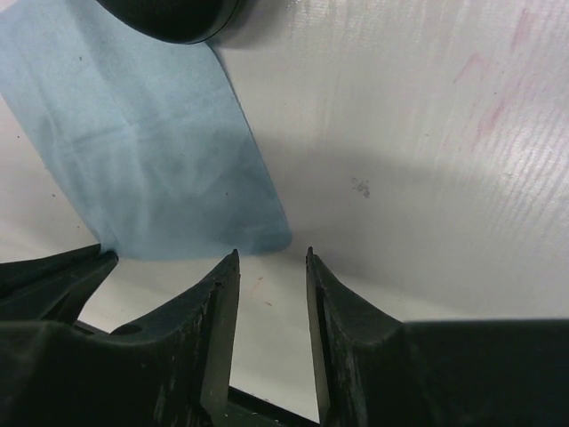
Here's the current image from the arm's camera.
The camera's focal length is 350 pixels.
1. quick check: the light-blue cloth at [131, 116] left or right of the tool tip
left
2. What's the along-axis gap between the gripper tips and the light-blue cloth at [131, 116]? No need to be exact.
approximately 5 cm
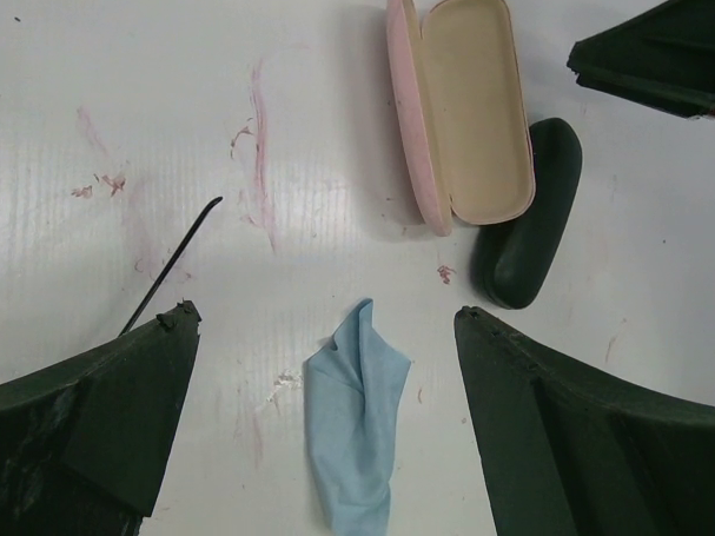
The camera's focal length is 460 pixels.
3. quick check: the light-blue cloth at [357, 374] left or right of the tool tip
right
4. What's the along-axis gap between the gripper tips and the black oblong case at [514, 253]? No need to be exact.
approximately 14 cm
